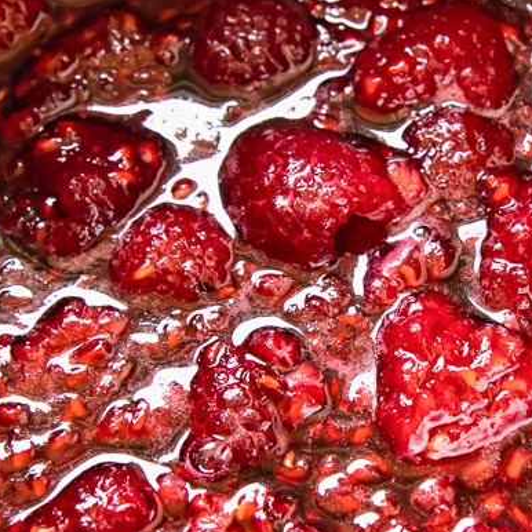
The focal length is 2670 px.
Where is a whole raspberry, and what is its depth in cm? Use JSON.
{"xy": [308, 193], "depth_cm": 33.7}
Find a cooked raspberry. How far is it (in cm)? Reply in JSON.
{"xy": [454, 378], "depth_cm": 32.4}
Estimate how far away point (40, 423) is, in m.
0.33
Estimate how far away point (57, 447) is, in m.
0.33
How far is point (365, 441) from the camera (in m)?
0.32
